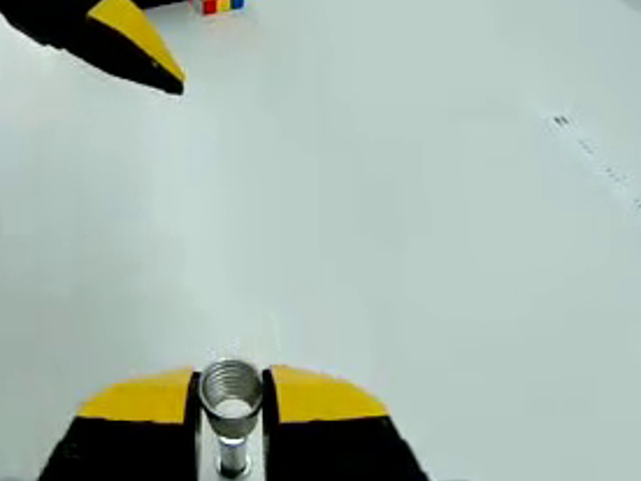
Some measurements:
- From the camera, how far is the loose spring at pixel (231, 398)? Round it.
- 12 centimeters.
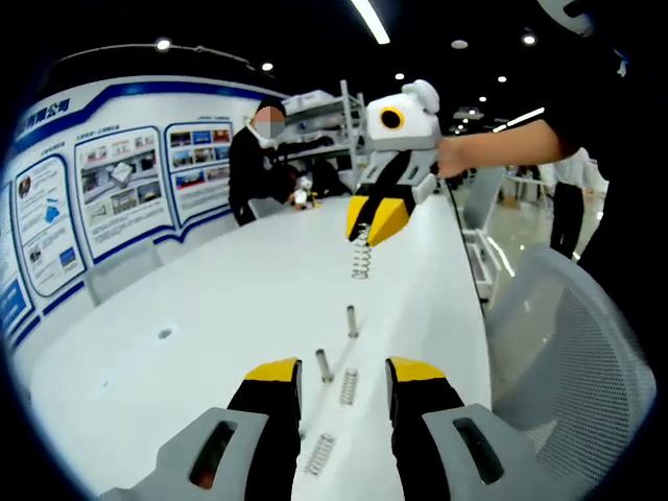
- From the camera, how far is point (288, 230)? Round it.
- 101 centimeters.
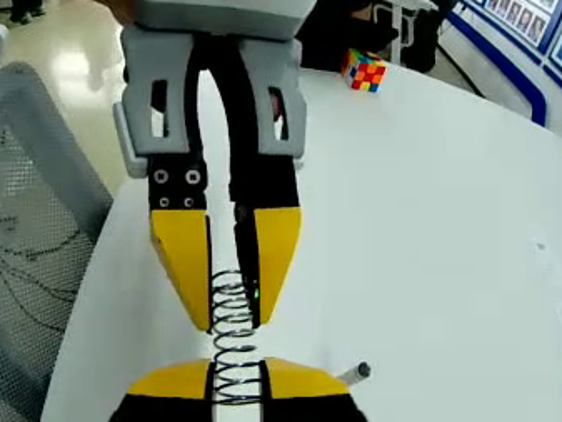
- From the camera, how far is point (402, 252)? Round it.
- 37 centimeters.
